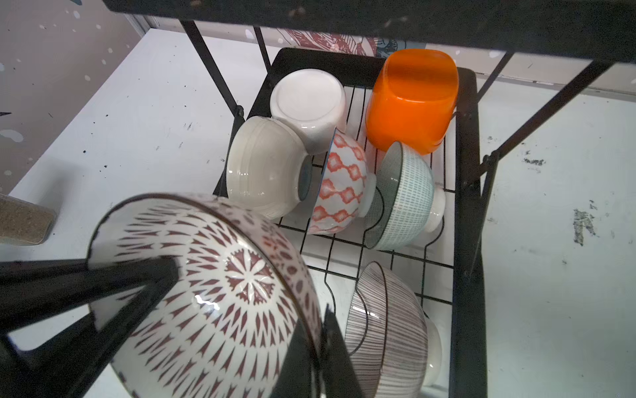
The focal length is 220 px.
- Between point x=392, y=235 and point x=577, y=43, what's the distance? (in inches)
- approx. 6 in
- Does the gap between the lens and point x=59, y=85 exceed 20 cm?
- yes
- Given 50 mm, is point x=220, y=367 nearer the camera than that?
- no
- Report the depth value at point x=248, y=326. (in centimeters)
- approx. 13 cm
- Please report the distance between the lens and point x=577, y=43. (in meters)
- approx. 0.08 m
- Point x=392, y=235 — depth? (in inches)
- approx. 8 in
